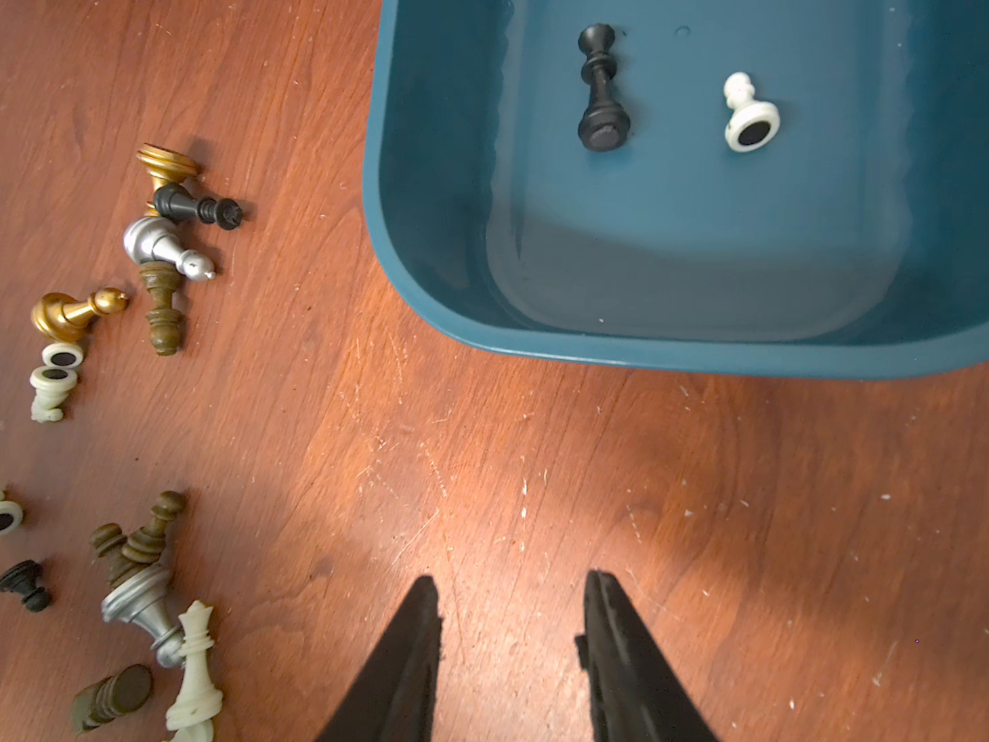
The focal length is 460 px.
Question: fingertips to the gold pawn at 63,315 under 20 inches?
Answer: Yes

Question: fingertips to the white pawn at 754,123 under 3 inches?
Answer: No

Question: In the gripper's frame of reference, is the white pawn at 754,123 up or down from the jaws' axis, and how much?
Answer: 3.2 inches up

